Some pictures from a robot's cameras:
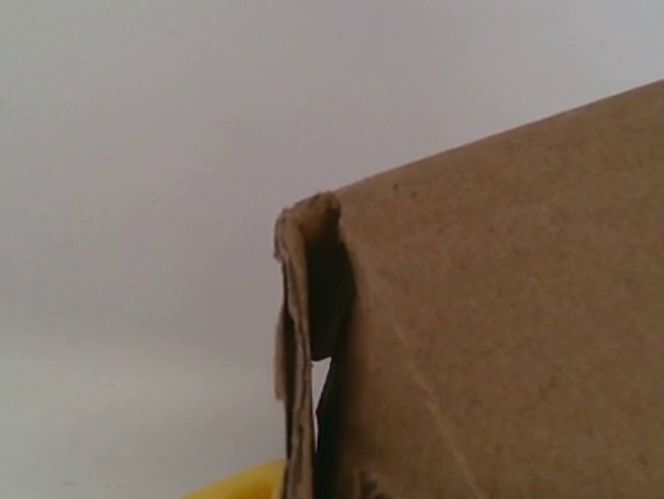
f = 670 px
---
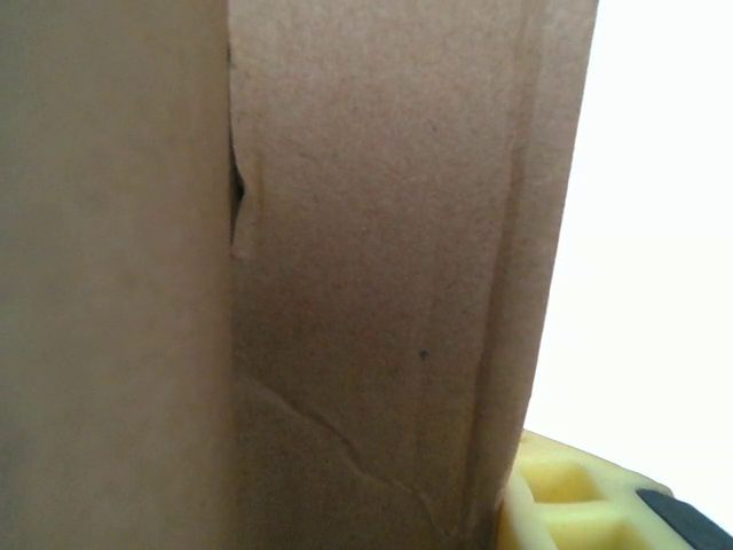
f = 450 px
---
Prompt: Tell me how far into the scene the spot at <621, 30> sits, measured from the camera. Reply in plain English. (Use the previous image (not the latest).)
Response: It's roughly 33.2 cm from the lens.

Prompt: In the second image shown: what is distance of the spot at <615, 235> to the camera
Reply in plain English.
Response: Approximately 20.2 cm.

